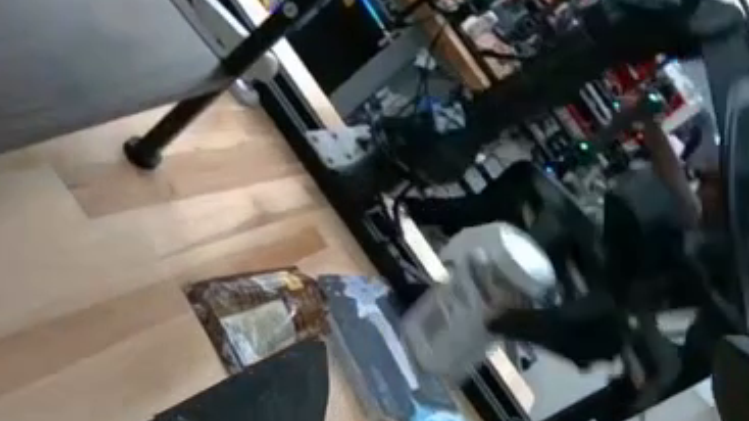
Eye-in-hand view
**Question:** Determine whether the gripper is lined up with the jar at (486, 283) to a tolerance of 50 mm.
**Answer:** no

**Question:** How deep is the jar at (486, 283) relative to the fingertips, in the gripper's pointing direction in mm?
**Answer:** 291

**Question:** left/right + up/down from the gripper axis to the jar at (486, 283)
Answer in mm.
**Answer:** 10 to the right, 102 down

